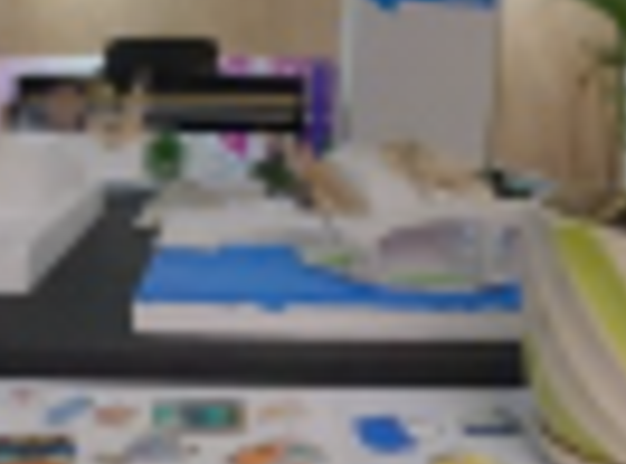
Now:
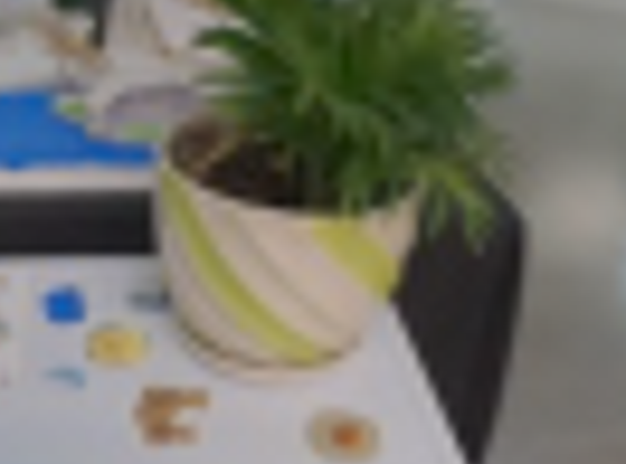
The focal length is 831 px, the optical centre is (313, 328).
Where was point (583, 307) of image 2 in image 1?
out of view
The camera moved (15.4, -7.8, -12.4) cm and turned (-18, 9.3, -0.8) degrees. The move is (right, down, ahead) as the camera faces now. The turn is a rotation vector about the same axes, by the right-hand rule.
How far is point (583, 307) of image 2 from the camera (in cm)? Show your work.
Same point in image 1: out of view, so can't triangulate
Estimated depth ≈ 232.6 cm
